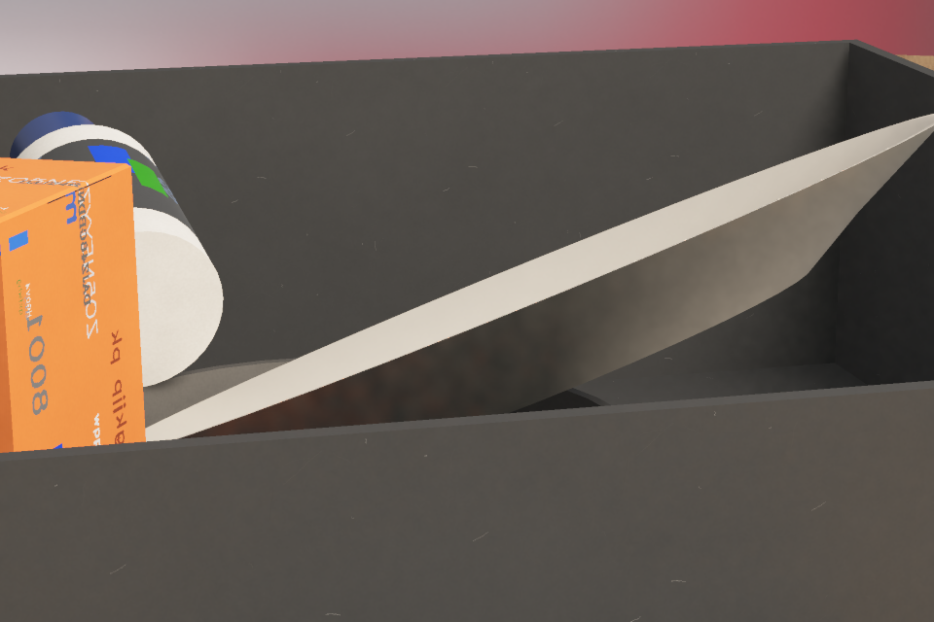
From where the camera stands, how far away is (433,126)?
0.97m

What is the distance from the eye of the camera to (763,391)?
1.00 m

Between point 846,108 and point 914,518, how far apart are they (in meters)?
0.42

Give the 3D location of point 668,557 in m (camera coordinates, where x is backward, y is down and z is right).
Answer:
(-0.590, 0.051, 0.041)

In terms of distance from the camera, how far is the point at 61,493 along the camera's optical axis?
1.801 ft

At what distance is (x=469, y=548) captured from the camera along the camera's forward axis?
57.6cm

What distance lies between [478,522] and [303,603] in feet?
0.13

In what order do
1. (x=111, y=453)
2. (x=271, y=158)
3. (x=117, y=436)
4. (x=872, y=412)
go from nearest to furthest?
(x=111, y=453) → (x=872, y=412) → (x=117, y=436) → (x=271, y=158)

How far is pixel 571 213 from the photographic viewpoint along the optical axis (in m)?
0.99

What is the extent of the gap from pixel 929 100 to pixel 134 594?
0.46 m

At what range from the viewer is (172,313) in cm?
80.2

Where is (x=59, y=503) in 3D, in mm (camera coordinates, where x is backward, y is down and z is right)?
(-549, 37, -78)

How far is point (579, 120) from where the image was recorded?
0.98m

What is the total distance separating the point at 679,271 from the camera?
645 mm

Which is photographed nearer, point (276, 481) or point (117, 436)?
point (276, 481)

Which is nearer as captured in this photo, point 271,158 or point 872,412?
point 872,412

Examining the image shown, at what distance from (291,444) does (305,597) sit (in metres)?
0.03

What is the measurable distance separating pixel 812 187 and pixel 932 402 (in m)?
0.07

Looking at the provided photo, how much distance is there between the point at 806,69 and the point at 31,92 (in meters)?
0.27

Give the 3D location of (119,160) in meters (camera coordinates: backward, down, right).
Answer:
(-0.826, -0.043, -0.100)

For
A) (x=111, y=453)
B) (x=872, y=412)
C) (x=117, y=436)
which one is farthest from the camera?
(x=117, y=436)

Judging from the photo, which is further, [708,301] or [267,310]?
[267,310]

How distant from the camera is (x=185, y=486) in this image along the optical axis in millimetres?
556
